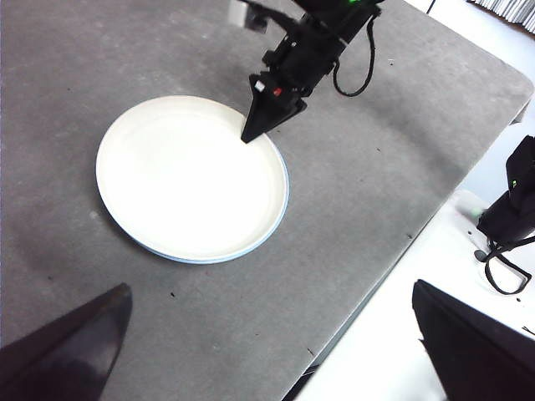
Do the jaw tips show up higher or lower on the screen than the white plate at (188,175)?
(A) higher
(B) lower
(B) lower
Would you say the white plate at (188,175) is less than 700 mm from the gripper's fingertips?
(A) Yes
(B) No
(A) Yes
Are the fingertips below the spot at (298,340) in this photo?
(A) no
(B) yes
(A) no
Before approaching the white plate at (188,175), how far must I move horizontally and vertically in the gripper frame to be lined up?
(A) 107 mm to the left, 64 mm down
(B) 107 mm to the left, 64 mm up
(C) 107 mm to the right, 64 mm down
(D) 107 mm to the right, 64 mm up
(A) 107 mm to the left, 64 mm down
